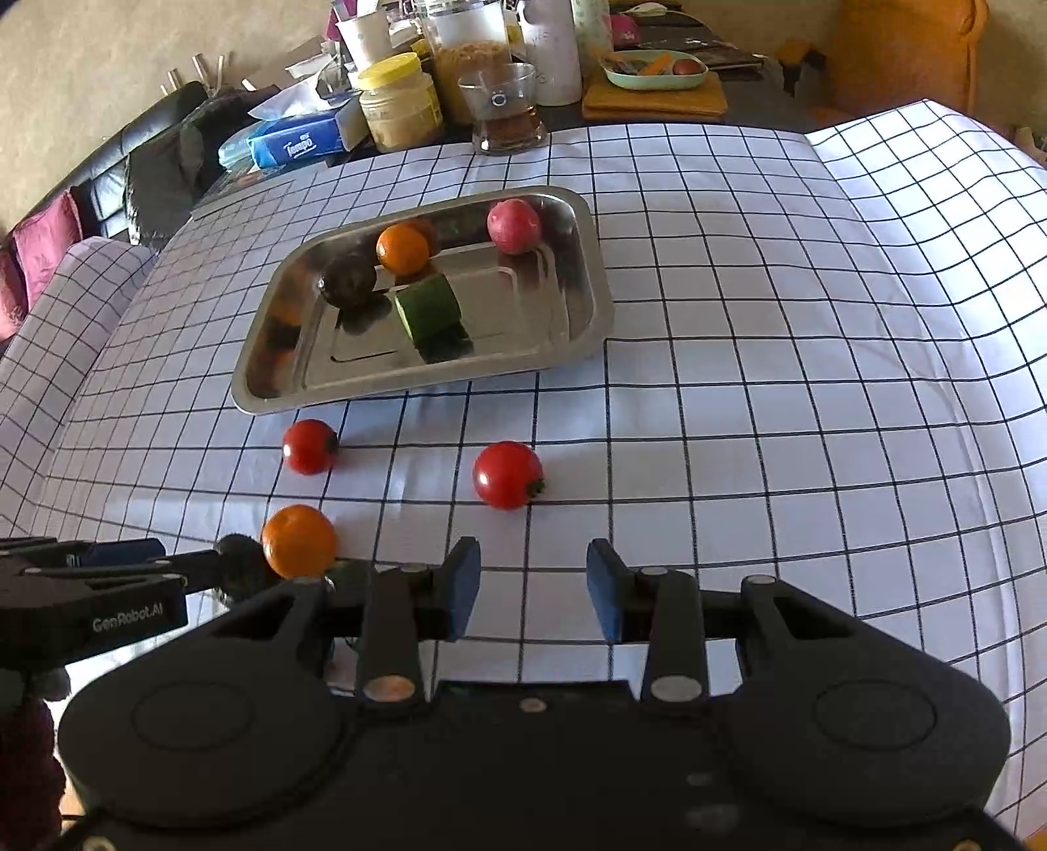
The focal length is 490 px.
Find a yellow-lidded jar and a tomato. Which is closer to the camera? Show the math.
Yellow-lidded jar: at (399, 105), depth: about 44.3 cm
Tomato: at (507, 474), depth: about 23.1 cm
Depths: 23.1 < 44.3
Closer to the camera: tomato
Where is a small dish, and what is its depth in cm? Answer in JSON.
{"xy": [654, 68], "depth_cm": 46.6}
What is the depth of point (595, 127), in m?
0.453
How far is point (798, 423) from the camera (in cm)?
25.1
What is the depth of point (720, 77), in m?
0.540
